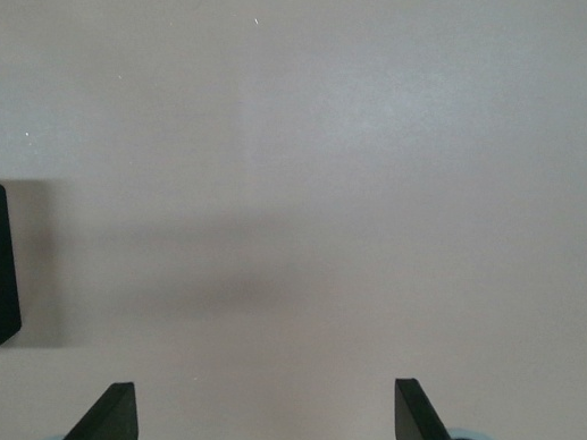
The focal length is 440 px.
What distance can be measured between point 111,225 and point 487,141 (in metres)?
0.53

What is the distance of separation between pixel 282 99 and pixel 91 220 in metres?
0.32

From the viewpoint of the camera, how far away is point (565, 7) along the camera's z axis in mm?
555

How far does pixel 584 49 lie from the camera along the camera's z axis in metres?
0.56

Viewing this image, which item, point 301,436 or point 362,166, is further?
point 301,436

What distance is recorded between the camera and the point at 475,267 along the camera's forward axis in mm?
609

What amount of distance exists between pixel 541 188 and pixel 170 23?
0.54 metres

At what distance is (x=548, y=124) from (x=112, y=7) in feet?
1.95

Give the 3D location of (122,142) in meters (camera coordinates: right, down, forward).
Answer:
(-0.236, -0.107, 0.607)

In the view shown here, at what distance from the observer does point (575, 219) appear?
1.945ft

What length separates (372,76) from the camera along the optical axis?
578 mm

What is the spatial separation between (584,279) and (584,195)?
0.12m

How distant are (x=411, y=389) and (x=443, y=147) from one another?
1.651 ft

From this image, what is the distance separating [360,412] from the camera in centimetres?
65.0

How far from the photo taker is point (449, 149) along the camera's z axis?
0.59 m

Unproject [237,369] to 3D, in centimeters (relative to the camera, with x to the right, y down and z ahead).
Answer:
(-8.3, 22.3, 64.9)

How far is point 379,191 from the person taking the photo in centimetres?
60.0

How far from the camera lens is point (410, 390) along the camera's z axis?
135 mm

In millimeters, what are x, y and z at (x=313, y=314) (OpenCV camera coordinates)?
(29, 137, 631)

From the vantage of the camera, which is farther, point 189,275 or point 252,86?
point 189,275
